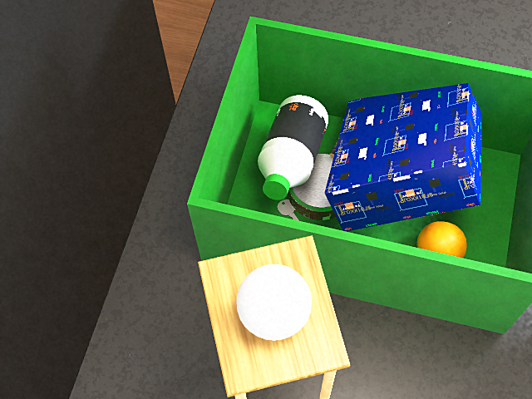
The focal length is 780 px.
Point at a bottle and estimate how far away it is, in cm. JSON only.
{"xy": [292, 145], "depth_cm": 93.0}
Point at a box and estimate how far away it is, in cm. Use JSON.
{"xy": [406, 157], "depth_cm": 87.2}
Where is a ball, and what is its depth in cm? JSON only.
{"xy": [273, 302], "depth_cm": 58.2}
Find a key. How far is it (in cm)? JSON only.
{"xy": [287, 209], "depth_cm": 101.7}
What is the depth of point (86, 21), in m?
1.212
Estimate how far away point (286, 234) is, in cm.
84.6
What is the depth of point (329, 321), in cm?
63.4
